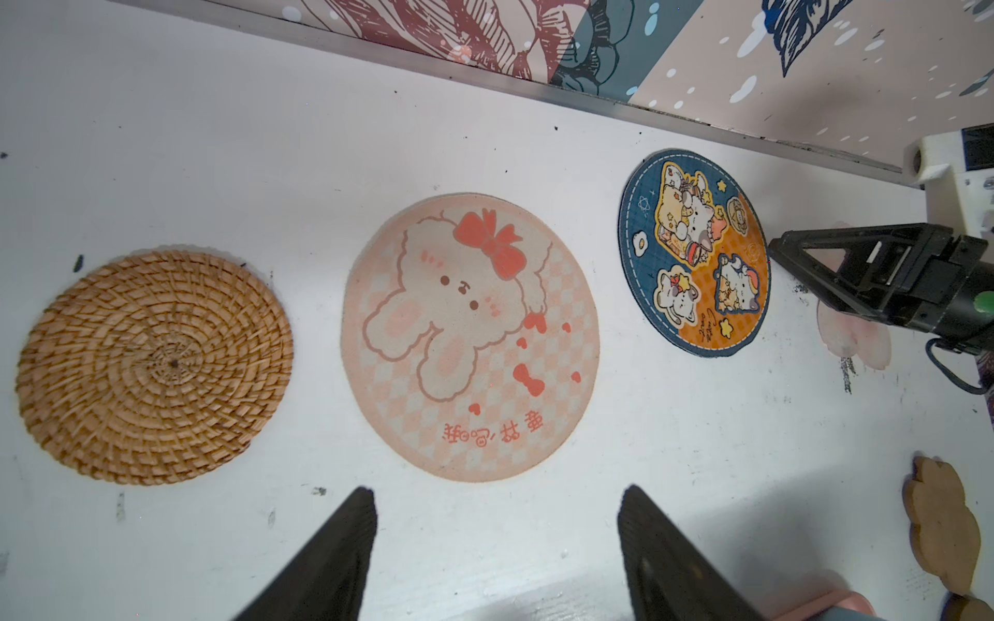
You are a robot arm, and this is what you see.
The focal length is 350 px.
[INFO] L/R of the straw coaster at (157, 356) w.r.t. gripper: Left
[INFO] the straw coaster at (157, 356) observed depth: 17.3 centimetres
